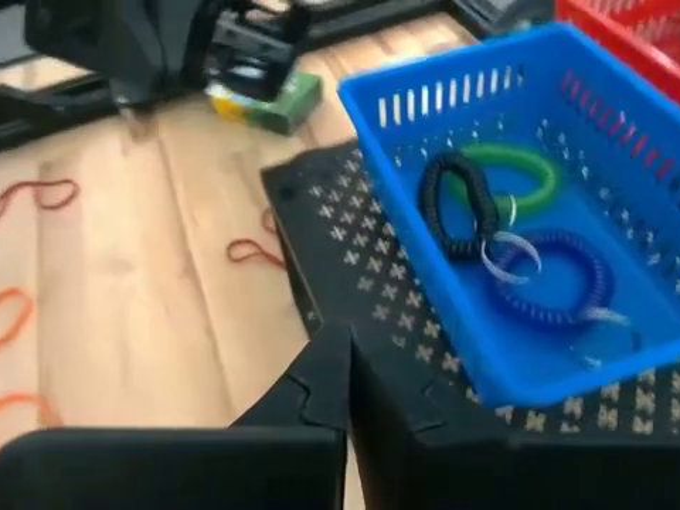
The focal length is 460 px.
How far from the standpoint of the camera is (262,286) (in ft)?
1.223

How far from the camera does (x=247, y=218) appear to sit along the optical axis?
1.363 feet

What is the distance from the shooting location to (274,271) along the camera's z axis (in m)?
0.381

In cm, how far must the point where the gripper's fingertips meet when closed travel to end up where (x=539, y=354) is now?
10.3

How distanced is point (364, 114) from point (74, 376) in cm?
29.3

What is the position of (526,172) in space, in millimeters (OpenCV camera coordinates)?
(92, -41, 235)

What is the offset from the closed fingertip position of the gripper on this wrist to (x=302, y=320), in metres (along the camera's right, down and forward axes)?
(-0.033, 0.032, 0.243)

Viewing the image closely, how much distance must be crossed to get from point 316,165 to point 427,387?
19.9 cm

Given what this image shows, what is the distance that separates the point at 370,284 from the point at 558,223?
9.1 centimetres

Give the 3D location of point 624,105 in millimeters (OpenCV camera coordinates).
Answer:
(115, -61, 194)

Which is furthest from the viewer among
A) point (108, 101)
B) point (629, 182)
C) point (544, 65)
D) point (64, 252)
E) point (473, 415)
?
point (108, 101)

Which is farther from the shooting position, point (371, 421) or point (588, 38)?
point (588, 38)

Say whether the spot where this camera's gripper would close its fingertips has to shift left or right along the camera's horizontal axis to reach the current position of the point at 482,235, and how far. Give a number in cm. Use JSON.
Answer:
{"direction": "right", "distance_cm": 5.8}

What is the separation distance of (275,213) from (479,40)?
1.436 feet

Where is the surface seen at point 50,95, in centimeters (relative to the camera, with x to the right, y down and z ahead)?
(-33.7, -18.5, 50.7)

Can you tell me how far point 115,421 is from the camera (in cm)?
31.4

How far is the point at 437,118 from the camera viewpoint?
0.226 m

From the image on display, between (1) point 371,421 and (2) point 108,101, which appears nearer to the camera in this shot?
(1) point 371,421

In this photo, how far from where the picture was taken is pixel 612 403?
0.173 meters

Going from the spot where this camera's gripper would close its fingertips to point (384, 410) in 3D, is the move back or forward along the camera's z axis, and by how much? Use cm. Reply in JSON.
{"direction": "back", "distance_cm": 3.8}

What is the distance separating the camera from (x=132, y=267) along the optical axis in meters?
0.392

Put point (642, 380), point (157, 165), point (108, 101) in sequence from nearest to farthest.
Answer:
point (642, 380), point (157, 165), point (108, 101)

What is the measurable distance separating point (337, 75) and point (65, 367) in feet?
1.345

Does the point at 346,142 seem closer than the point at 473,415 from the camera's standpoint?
No

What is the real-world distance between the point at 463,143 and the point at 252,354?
209 millimetres

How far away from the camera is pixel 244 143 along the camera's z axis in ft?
1.558

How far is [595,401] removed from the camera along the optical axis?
0.174 m
